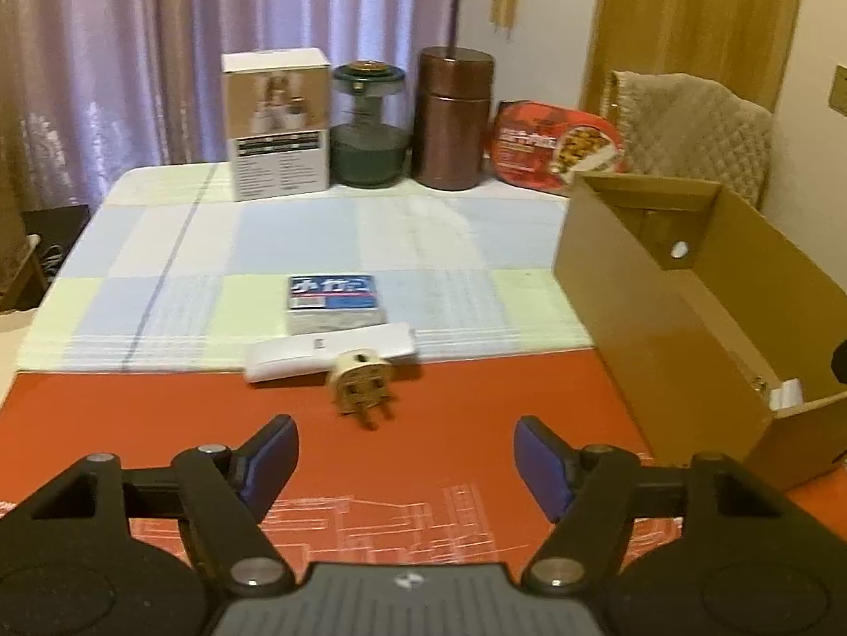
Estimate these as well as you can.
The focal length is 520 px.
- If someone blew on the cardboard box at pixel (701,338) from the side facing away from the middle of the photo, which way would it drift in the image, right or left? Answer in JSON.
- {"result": "left"}
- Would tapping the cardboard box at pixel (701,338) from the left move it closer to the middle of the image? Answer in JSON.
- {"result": "no"}
